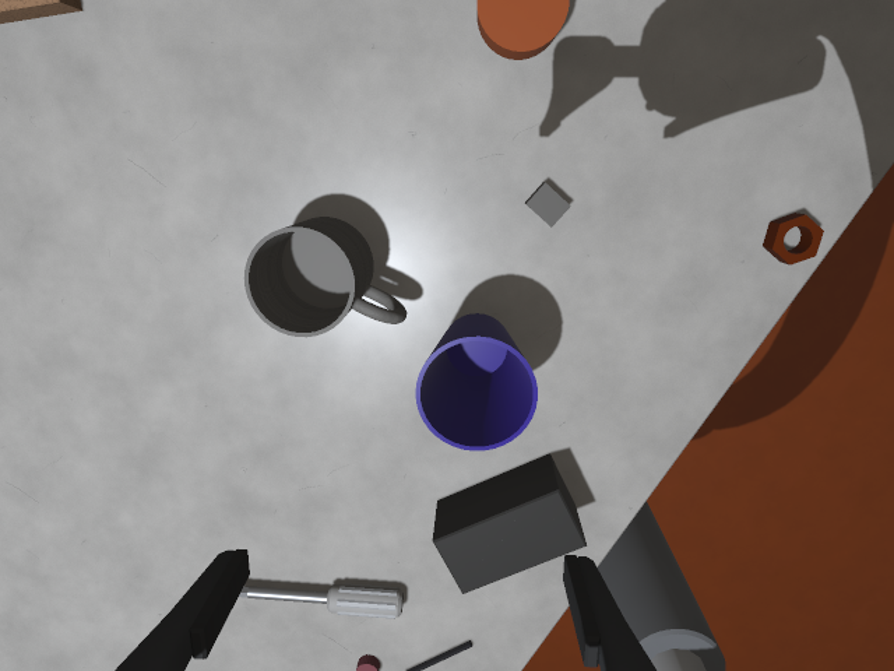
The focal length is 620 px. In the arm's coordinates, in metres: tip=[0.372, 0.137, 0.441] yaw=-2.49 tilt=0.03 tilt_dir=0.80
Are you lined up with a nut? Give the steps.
Nut: pixel (803, 245)
Going straight down, the gripper lands at: (459, 262)
Offset right in the picture: about 0.254 m
Offset up in the picture: about 0.016 m
Picture right, in the arm's axes = (cos(yaw), sin(yaw)) = (cos(-2.49), sin(-2.49)) = (-0.795, -0.606)
Picture up, in the arm's axes = (-sin(yaw), cos(yaw)) = (0.606, -0.795)
Move = offset right * picture right + offset up * picture up = 0.254 * (-0.795, -0.606) + 0.016 * (0.606, -0.795) = (-0.192, -0.167) m
Goal = tip + move = (0.372, 0.137) + (-0.192, -0.167) = (0.180, -0.030) m
Length of the move = sqrt((-0.192)^2 + (-0.167)^2) = 0.254 m
Lined up (within 0.02 m)? 0.254 >= 0.02, so no
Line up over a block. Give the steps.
Block: pixel (548, 204)
Going straight down, the gripper lands at: (459, 262)
Offset right in the picture: about 0.065 m
Offset up in the picture: about 0.046 m
Picture right, in the arm's axes = (cos(yaw), sin(yaw)) = (cos(-2.49), sin(-2.49)) = (-0.795, -0.606)
Picture up, in the arm's axes = (-sin(yaw), cos(yaw)) = (0.606, -0.795)
Move = offset right * picture right + offset up * picture up = 0.065 * (-0.795, -0.606) + 0.046 * (0.606, -0.795) = (-0.024, -0.076) m
Goal = tip + move = (0.372, 0.137) + (-0.024, -0.076) = (0.348, 0.061) m
Length of the move = sqrt((-0.024)^2 + (-0.076)^2) = 0.080 m
Lined up before the move (within 0.02 m)? 0.080 >= 0.02, so no
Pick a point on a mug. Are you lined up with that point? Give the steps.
Mug: pixel (314, 278)
Going straight down, the gripper lands at: (459, 262)
Offset right in the picture: about -0.114 m
Offset up in the picture: about -0.012 m
Picture right, in the arm's axes = (cos(yaw), sin(yaw)) = (cos(-2.49), sin(-2.49)) = (-0.795, -0.606)
Picture up, in the arm's axes = (-sin(yaw), cos(yaw)) = (0.606, -0.795)
Move = offset right * picture right + offset up * picture up = -0.114 * (-0.795, -0.606) + (-0.012) * (0.606, -0.795) = (0.083, 0.079) m
Goal = tip + move = (0.372, 0.137) + (0.083, 0.079) = (0.455, 0.216) m
Length of the move = sqrt(0.083^2 + 0.079^2) = 0.115 m
Lined up (within 0.02 m)? 0.115 >= 0.02, so no
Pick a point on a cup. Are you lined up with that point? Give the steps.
Cup: pixel (477, 386)
Going straight down, the gripper lands at: (459, 262)
Offset right in the picture: about 0.015 m
Offset up in the picture: about -0.093 m
Picture right, in the arm's axes = (cos(yaw), sin(yaw)) = (cos(-2.49), sin(-2.49)) = (-0.795, -0.606)
Picture up, in the arm's axes = (-sin(yaw), cos(yaw)) = (0.606, -0.795)
Move = offset right * picture right + offset up * picture up = 0.015 * (-0.795, -0.606) + (-0.093) * (0.606, -0.795) = (-0.068, 0.065) m
Goal = tip + move = (0.372, 0.137) + (-0.068, 0.065) = (0.304, 0.202) m
Length of the move = sqrt((-0.068)^2 + 0.065^2) = 0.094 m
Lined up (within 0.02 m)? 0.094 >= 0.02, so no
